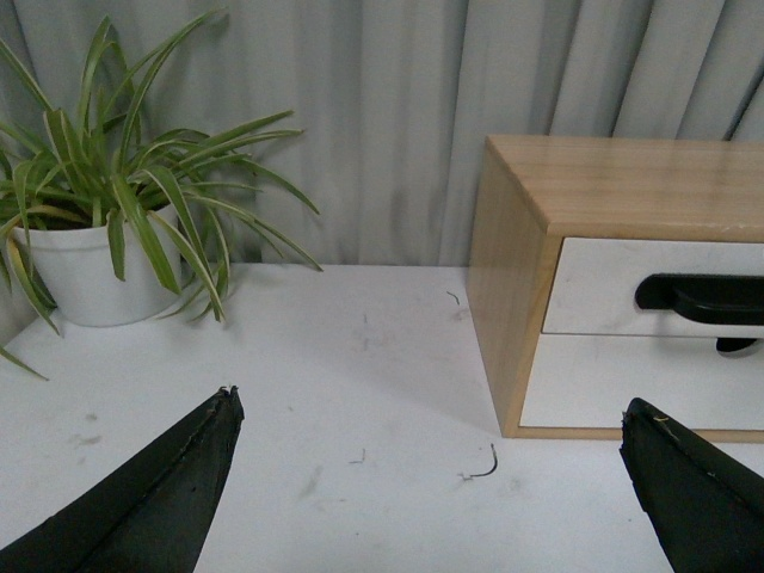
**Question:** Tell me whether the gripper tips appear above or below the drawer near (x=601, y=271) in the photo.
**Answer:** below

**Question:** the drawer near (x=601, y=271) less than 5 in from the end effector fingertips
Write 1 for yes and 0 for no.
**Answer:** 0

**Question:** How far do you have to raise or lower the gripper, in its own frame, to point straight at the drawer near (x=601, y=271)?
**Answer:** down: 3.3 in

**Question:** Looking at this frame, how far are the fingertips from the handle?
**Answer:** about 12.3 in

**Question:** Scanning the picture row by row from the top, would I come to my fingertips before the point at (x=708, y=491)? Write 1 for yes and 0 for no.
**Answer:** 1

